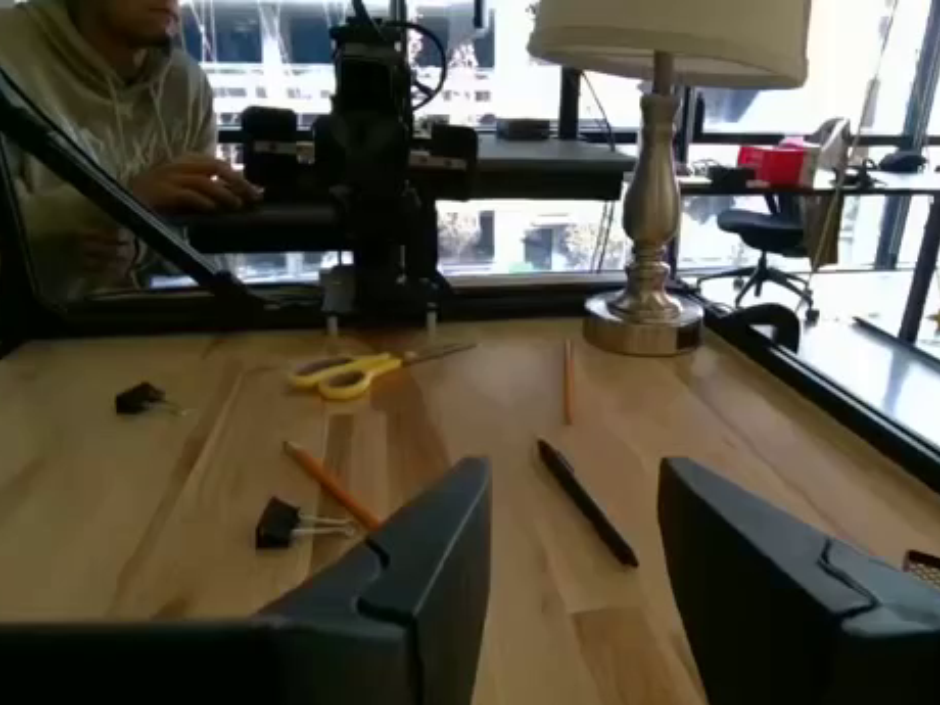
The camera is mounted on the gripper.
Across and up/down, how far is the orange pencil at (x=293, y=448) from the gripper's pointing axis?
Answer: 173 mm to the left; 162 mm down
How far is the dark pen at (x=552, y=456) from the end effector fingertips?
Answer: 353 mm
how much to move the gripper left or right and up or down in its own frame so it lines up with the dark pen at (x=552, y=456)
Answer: 10 mm to the right; 163 mm down
